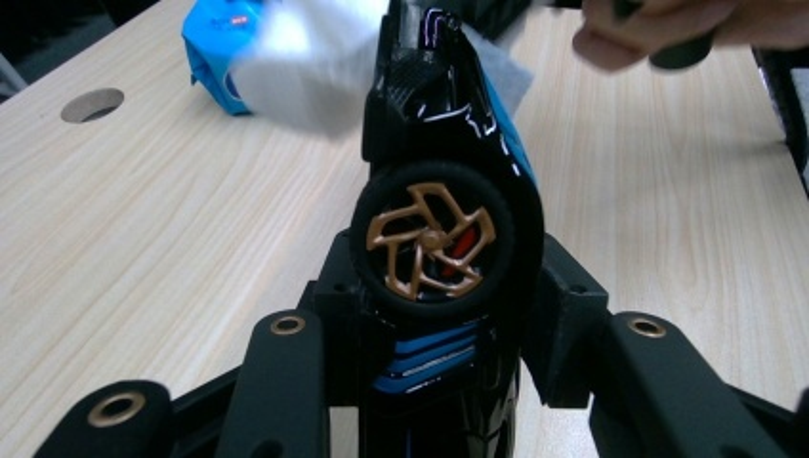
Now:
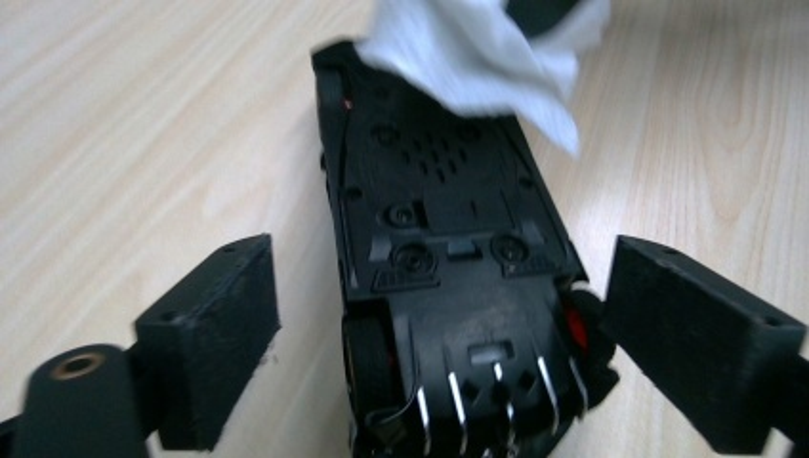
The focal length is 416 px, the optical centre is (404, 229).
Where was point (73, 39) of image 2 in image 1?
[128, 271]
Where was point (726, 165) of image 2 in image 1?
[693, 327]
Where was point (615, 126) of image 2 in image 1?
hidden
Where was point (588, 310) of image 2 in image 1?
on the gripper
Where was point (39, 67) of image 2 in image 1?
[101, 303]
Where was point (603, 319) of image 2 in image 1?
on the gripper
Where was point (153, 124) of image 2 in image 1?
[199, 349]
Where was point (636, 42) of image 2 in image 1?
[596, 217]
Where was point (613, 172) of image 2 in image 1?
hidden
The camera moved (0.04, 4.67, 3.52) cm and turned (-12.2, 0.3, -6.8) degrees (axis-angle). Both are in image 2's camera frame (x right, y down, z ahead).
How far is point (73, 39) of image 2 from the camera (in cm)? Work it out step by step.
Same point in image 1: (128, 271)
Lens distortion: small
With the camera's turn undone = (128, 271) rotated by (12.2, -0.3, 6.8) degrees = (124, 149)
Parallax in y = 149 - 39 = 110 px
Pixels from centre = 149 - 229 = -80 px
Depth = (focal length * move down - pixels from centre * move ahead) / parallax = (416 * 4.67 - (-80) * 3.52) / 110 = (1942.72 - (-281.6)) / 110 = 2224.32 / 110 = 20.2 cm
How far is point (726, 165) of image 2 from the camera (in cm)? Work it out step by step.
Same point in image 1: (693, 327)
Lens distortion: small
With the camera's turn undone = (693, 327) rotated by (12.2, -0.3, 6.8) degrees = (672, 269)
Parallax in y = 269 - 165 = 104 px
Pixels from centre = 269 - 229 = 40 px
Depth = (focal length * move down - pixels from centre * move ahead) / parallax = (416 * 4.67 - 40 * 3.52) / 104 = (1942.72 - 140.8) / 104 = 1801.92 / 104 = 17.3 cm
